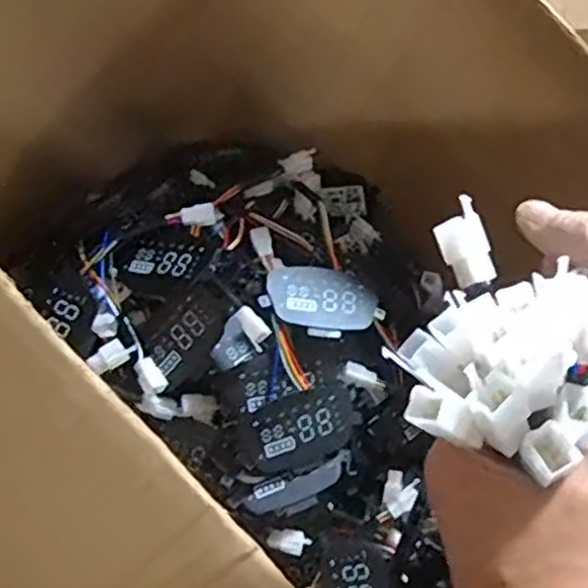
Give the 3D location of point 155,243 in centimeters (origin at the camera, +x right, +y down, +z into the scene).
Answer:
(-13.0, -4.7, 66.3)

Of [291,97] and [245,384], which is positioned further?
[291,97]

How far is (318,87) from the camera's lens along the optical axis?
2.475ft

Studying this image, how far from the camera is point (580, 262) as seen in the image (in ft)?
0.962

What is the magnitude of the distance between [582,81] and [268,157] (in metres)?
0.375

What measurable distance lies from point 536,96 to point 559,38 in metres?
0.067

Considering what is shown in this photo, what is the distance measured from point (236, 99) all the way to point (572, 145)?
1.230 ft

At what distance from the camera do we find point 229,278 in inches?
24.77

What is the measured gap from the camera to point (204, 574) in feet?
0.964

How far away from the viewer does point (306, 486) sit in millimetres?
623

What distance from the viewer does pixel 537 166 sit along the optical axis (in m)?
0.663

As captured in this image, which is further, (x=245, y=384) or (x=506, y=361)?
(x=245, y=384)

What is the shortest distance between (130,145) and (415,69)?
33.7cm

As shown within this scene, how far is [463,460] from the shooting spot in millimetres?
278

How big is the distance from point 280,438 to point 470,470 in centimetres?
35.3

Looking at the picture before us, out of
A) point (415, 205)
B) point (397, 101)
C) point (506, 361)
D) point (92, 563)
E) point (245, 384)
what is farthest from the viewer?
point (415, 205)

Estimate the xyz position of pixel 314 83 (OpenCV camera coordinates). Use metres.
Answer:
(0.022, -0.226, 0.752)

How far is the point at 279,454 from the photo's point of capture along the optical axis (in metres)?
0.613

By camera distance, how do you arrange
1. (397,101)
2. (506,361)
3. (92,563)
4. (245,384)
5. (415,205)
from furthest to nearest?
(415,205)
(397,101)
(245,384)
(92,563)
(506,361)

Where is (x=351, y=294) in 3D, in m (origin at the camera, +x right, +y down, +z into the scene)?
(0.053, 0.000, 0.644)

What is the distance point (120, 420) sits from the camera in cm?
28.5

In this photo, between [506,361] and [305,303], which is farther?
[305,303]

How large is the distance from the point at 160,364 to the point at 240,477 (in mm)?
123
